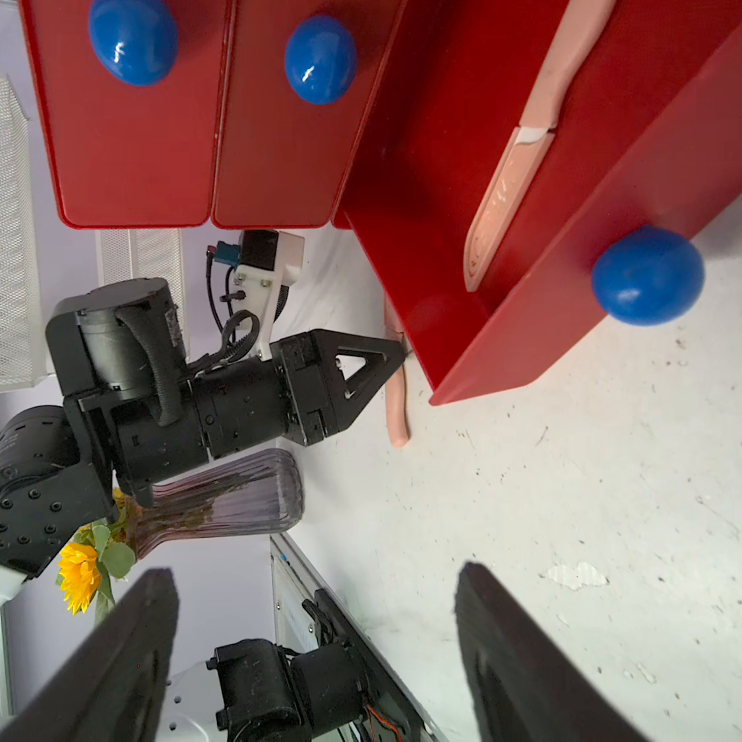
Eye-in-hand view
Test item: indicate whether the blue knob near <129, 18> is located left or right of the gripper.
left
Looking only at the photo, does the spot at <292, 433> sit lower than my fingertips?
no
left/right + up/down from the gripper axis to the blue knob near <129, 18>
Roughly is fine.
left by 2 in; up by 4 in
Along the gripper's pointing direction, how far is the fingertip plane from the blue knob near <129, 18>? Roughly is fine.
5 in
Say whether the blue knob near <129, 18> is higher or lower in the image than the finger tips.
higher
